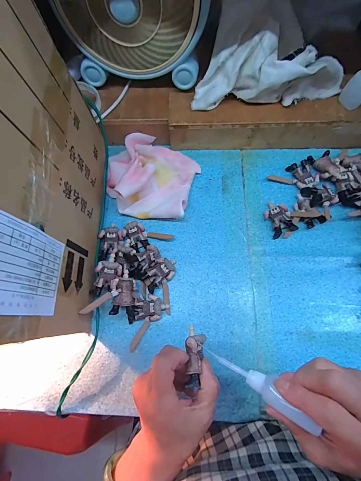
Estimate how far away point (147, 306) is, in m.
0.353
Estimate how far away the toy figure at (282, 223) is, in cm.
40.3
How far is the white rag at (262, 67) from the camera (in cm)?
38.9
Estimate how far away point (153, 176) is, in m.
0.396
